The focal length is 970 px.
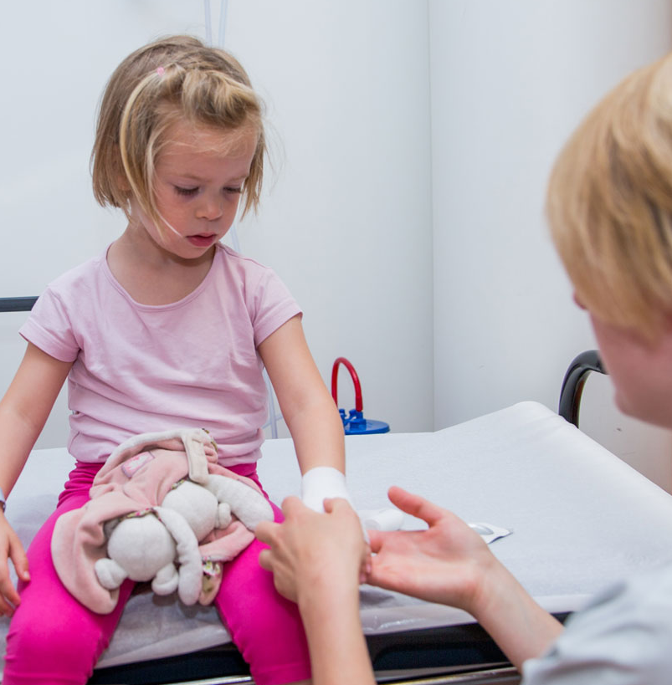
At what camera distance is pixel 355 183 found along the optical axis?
259 cm

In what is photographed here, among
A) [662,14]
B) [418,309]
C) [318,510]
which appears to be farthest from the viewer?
[418,309]

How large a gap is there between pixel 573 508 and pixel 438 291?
3.71 ft

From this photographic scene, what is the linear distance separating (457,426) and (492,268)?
45 cm

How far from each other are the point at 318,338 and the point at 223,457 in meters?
1.21

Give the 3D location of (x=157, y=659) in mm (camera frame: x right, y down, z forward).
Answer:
(-214, 382, 1190)

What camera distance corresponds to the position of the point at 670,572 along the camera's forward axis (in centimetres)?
55

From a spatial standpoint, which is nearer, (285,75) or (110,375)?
(110,375)

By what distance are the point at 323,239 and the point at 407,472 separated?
38.2 inches

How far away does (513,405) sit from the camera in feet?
7.29

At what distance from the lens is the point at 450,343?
250 cm

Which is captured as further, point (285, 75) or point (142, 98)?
point (285, 75)

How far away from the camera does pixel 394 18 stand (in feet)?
8.36

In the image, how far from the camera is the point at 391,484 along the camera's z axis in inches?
68.0

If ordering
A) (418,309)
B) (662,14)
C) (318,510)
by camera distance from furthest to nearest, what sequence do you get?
(418,309) → (662,14) → (318,510)

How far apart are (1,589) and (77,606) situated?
0.34ft

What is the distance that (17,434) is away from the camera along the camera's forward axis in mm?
1394

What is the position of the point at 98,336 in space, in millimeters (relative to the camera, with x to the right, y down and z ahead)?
(-349, -9, 1459)

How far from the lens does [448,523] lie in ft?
3.59

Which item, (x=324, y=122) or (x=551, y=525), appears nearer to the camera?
(x=551, y=525)

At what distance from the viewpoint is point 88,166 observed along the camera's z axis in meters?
2.43

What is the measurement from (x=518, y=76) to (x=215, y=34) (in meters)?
0.77

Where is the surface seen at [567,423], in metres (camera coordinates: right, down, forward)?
(0.46, 0.16, 1.90)
